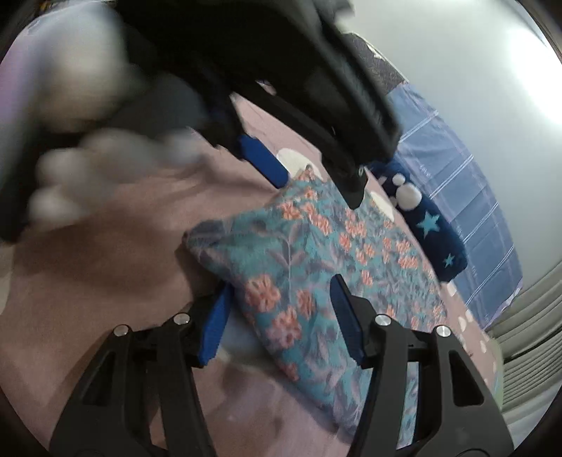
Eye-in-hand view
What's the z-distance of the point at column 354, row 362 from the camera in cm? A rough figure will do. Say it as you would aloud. Eleven centimetres.
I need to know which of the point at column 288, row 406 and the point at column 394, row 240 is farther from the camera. The point at column 394, row 240.
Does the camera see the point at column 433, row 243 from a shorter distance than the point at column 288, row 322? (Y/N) N.
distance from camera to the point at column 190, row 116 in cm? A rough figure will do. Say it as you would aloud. Seven centimetres.
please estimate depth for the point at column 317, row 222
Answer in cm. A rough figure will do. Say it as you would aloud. Seventeen centimetres.
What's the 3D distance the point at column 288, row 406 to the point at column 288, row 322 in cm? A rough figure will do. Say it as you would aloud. Five centimetres.
